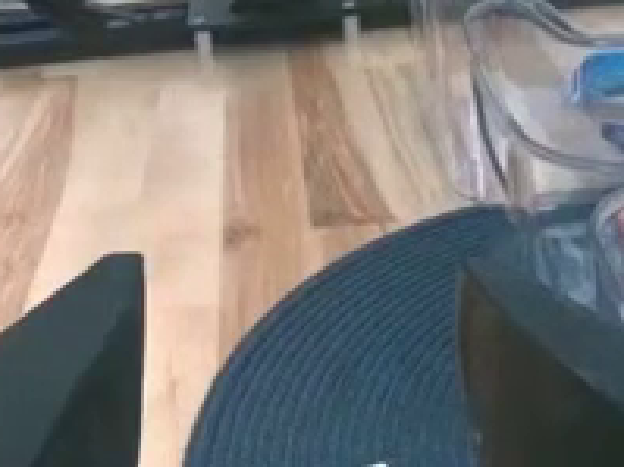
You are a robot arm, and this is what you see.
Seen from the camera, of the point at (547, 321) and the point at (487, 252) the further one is the point at (487, 252).
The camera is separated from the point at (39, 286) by 18.2 inches.
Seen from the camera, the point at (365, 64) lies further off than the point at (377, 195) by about 6.6 inches.
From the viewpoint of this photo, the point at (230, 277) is 18.1 inches away.
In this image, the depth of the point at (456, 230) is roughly 18.9 inches.
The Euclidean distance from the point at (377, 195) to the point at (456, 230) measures 2.1 inches.
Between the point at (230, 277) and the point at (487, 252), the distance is 4.5 inches.
